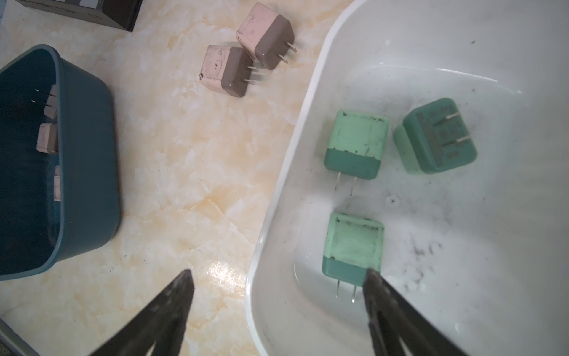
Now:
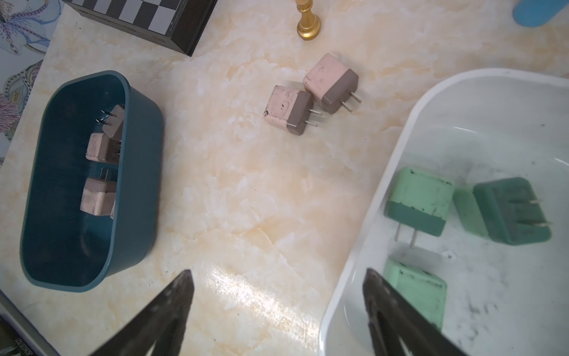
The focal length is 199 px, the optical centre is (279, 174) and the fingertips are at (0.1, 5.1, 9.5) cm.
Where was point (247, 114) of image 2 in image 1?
[189, 83]
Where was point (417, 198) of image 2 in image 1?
[350, 141]
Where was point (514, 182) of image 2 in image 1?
[438, 104]
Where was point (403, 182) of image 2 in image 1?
[337, 125]
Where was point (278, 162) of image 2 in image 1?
[223, 129]
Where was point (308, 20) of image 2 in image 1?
out of view
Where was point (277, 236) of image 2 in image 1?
[227, 205]
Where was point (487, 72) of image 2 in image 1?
out of view
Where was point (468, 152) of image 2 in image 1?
[407, 88]
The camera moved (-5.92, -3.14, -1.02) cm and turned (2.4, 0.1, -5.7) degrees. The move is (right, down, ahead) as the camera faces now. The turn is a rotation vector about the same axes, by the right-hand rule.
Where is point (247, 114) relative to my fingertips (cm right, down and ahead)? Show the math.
Same point in image 1: (189, 83)
Lens distortion: small
Without the rotation = (189, 83) rotated by (-2.4, -0.1, 5.7) degrees = (199, 85)
Shift in x = 199 - 247 = -48 px
Pixels from centre = 199 - 279 = -80 px
Depth = (focal length * move right - pixels from centre * move ahead) / shift = (199 * (-5.92) - (-80) * (-1.02)) / (-48) = (-1178.08 - 81.6) / (-48) = -1259.68 / (-48) = 26.2 cm
Right of the camera ~ -4.3 cm
Down from the camera ~ -7.4 cm
Offset = (right, down, depth) - fingertips = (-4.3, -7.4, 26.2) - (0.1, 5.1, 9.5) = (-4.4, -12.5, 16.7) cm
Between the fingers? no
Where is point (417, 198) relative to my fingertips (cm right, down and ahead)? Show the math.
Same point in image 1: (350, 141)
Lens distortion: small
Without the rotation = (350, 141) rotated by (-2.4, -0.1, 5.7) degrees = (352, 157)
Shift in x = 352 - 417 = -65 px
Pixels from centre = 352 - 279 = 73 px
Depth = (focal length * move right - pixels from centre * move ahead) / shift = (199 * (-5.92) - 73 * (-1.02)) / (-65) = (-1178.08 - (-74.46)) / (-65) = -1103.62 / (-65) = 17.0 cm
Right of the camera ~ 11.8 cm
Down from the camera ~ 1.9 cm
Offset = (right, down, depth) - fingertips = (11.8, 1.9, 17.0) - (0.1, 5.1, 9.5) = (11.7, -3.2, 7.5) cm
Between the fingers? no
